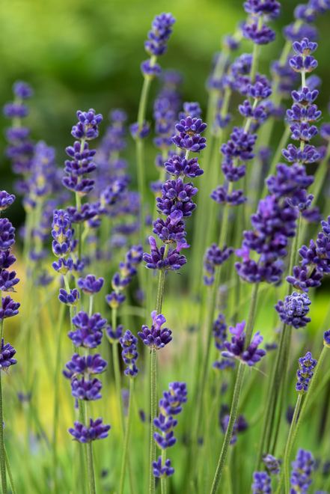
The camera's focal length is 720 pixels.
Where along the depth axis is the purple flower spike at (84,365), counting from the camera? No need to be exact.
0.27 metres.

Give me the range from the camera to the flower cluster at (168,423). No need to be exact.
0.28 metres.

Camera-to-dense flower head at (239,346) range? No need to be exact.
0.27 metres.

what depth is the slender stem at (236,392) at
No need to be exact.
0.28 metres.

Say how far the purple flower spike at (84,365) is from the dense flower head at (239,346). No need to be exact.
0.06 metres.

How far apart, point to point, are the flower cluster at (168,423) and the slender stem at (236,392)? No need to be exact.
0.03 metres.

